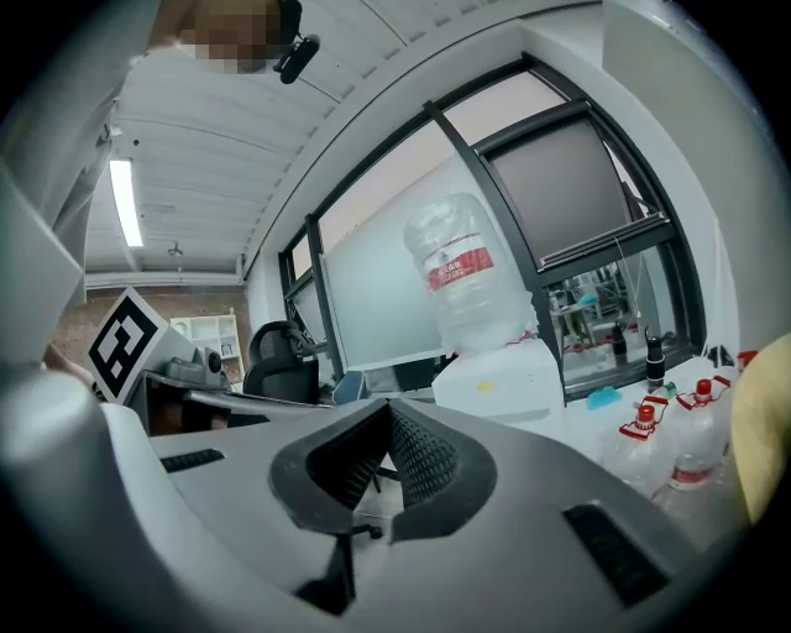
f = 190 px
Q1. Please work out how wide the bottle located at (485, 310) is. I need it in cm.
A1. Roughly 23.6cm

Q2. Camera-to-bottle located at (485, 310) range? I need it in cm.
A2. Roughly 43.5cm

